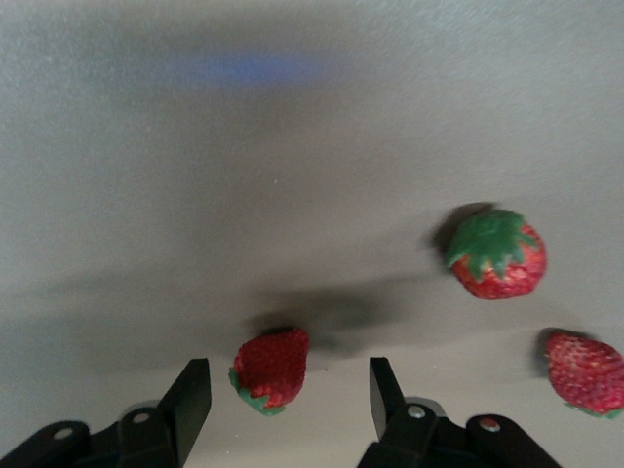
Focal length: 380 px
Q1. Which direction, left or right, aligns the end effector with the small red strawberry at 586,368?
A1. Pretty sure it's right.

